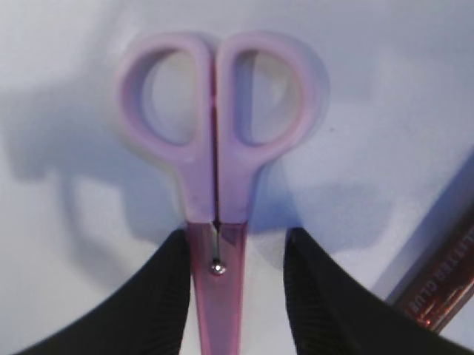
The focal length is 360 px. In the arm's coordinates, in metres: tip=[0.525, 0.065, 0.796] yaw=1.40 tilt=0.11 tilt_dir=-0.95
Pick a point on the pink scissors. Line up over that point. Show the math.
Pink scissors: at (218, 186)
Spot straight below the gripper: (234, 239)
Error right in the picture ~ -0.004 m
Error up in the picture ~ 0.023 m
Picture right, in the arm's axes = (cos(yaw), sin(yaw)) = (cos(1.40), sin(1.40)) = (0.170, 0.985)
Picture up, in the arm's axes = (-sin(yaw), cos(yaw)) = (-0.985, 0.170)
Move = error right * picture right + error up * picture up = -0.004 * (0.170, 0.985) + 0.023 * (-0.985, 0.170) = (-0.023, 0.000) m
New position = tip + move = (0.525, 0.065) + (-0.023, 0.000) = (0.502, 0.065) m
Length of the move = sqrt((-0.023)**2 + 0.000**2) = 0.023 m
Already lined up (within 0.02 m)? 0.023 >= 0.02, so no
